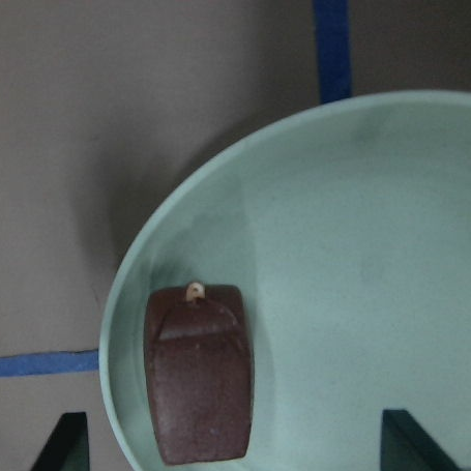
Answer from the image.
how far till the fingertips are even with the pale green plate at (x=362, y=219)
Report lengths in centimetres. 1.4 centimeters.
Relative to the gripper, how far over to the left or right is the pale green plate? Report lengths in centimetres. Right by 4.7 centimeters.
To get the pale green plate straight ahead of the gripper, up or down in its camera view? Up.
